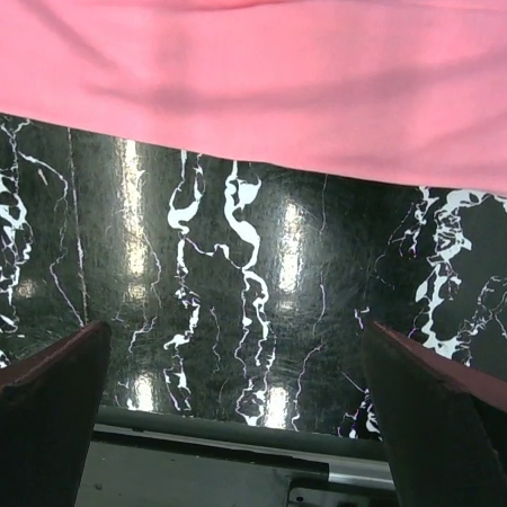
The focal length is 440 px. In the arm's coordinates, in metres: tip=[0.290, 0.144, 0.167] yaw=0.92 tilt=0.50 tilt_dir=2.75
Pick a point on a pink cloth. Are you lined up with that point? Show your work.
Pink cloth: at (428, 92)
Spot straight below the gripper: (268, 214)
Gap right in the picture: about 0.089 m
Gap up in the picture: about 0.076 m
Picture right, in the arm's axes = (cos(yaw), sin(yaw)) = (cos(0.92), sin(0.92)) = (0.606, 0.796)
Picture up, in the arm's axes = (-sin(yaw), cos(yaw)) = (-0.796, 0.606)
Move = gap right * picture right + gap up * picture up = 0.089 * (0.606, 0.796) + 0.076 * (-0.796, 0.606) = (-0.007, 0.117) m
Target = tip + move = (0.290, 0.144) + (-0.007, 0.117) = (0.283, 0.261) m
Length of the move = sqrt((-0.007)^2 + 0.117^2) = 0.117 m
Lined up (within 0.02 m)? 0.117 >= 0.02, so no
